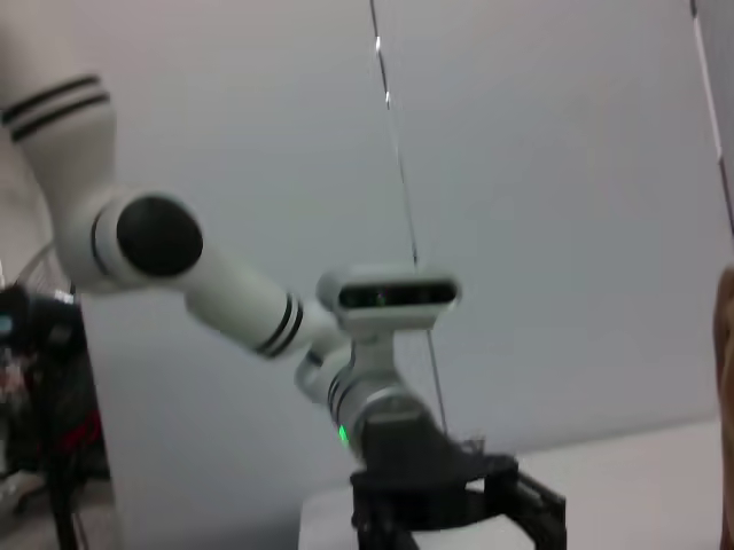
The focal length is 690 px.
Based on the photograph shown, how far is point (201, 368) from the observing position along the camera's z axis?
32.89 inches

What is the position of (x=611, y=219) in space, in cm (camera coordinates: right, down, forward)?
(30.0, -7.3, 88.5)

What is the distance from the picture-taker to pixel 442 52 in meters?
0.883

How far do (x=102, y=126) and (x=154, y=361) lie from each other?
1.422 ft

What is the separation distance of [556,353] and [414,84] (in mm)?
386

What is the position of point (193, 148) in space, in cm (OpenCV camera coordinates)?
(-22.5, -15.9, 86.4)

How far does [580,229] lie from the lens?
884 millimetres

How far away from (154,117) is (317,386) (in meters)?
0.474

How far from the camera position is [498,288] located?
879 mm

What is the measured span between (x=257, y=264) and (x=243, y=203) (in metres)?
0.078

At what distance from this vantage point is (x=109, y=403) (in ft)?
2.716

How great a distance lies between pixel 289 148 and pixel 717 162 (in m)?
0.542

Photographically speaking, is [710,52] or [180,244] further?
[710,52]

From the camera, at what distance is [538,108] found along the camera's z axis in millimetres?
884

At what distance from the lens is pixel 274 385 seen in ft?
2.758

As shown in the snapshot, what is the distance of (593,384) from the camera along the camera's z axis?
882 millimetres

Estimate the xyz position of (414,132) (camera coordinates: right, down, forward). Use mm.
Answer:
(50, -183, 879)

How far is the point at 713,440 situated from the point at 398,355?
39.7 centimetres

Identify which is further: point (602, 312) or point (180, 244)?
point (602, 312)

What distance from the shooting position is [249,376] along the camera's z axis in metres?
0.839

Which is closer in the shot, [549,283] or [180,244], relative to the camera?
[180,244]
